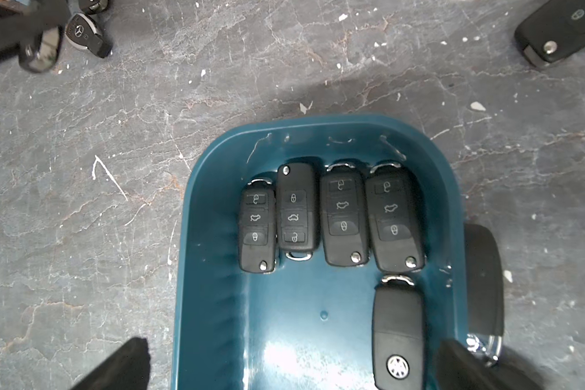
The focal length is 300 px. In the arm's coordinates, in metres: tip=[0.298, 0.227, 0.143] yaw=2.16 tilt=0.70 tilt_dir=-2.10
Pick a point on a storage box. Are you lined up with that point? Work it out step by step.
Storage box: pixel (291, 353)
Where the gripper would land if lowered vertically: (359, 285)
Offset right in the image ≈ -0.053 m
Offset up in the image ≈ -0.050 m
Image right, in the arm's axes = (cos(yaw), sin(yaw)) = (cos(2.16), sin(2.16)) = (-0.556, 0.831)
Image up, in the arm's axes = (-sin(yaw), cos(yaw)) = (-0.831, -0.556)
Move = offset right × image right + offset up × image up = -0.053 × (-0.556, 0.831) + (-0.050) × (-0.831, -0.556) = (0.071, -0.016) m
Target = tip + move = (0.298, 0.227) + (0.071, -0.016) = (0.369, 0.211) m
Length of the move = √(0.071² + (-0.016)²) = 0.073 m
Lined up (within 0.02 m)? 0.073 ≥ 0.02, so no
